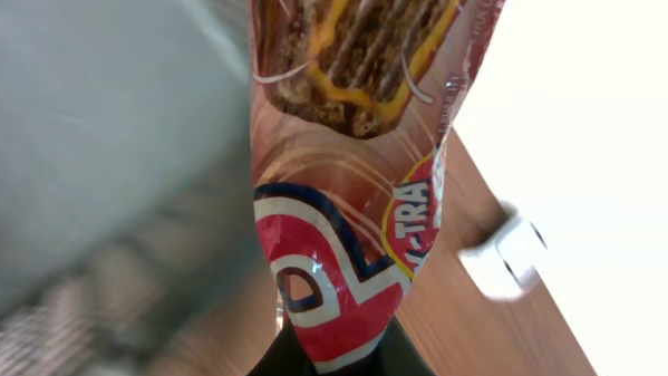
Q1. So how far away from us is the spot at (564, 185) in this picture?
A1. Somewhere near 57.2 cm.

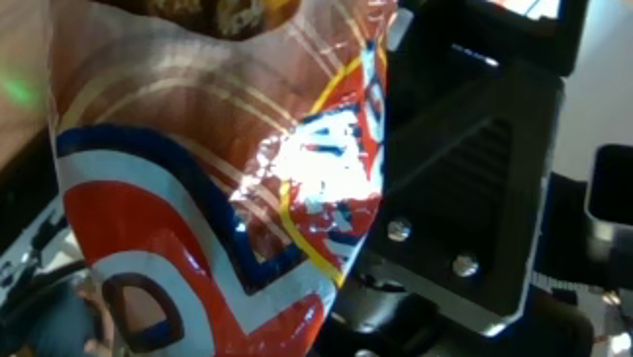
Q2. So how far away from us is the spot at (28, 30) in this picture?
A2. Somewhere near 27.4 cm.

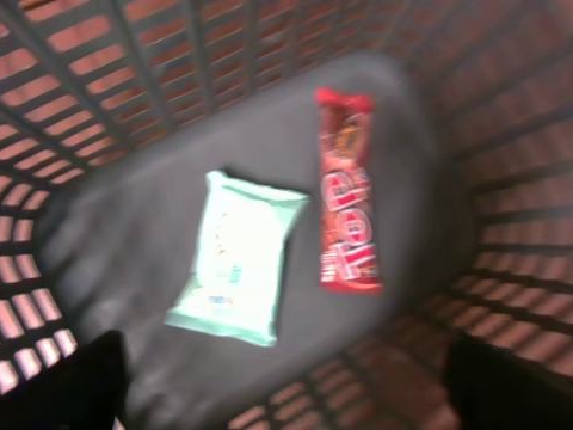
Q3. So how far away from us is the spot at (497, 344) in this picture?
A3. Somewhere near 24.3 cm.

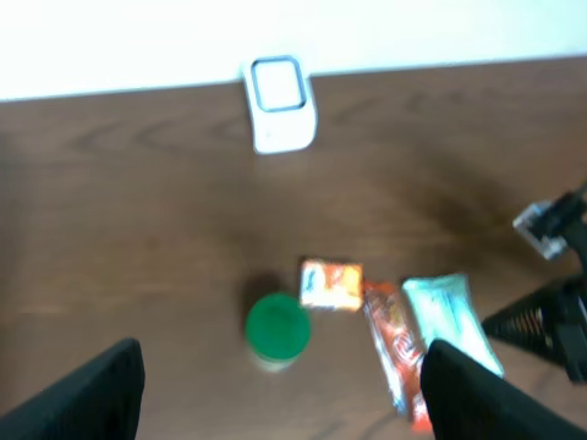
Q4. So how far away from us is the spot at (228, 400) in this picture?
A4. Somewhere near 43.5 cm.

